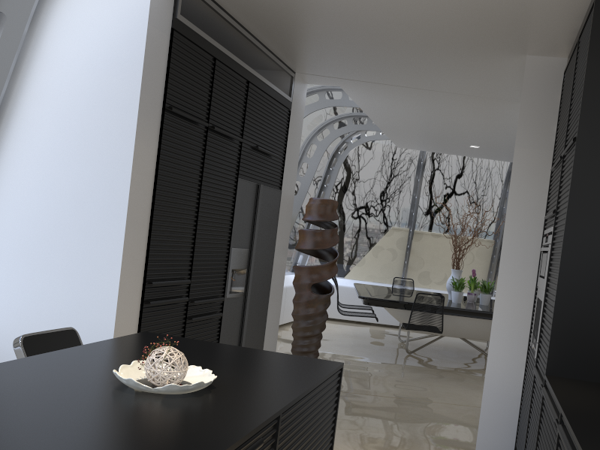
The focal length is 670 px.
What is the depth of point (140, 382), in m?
2.229
